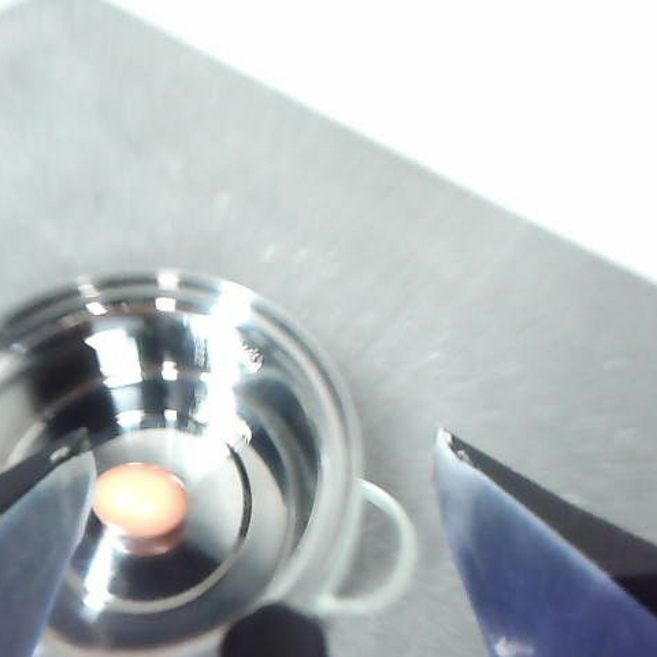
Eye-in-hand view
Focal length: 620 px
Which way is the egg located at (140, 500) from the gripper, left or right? left
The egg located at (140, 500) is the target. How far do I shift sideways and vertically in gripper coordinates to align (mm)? left: 77, down: 169
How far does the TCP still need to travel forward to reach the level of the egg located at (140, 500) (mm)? 206
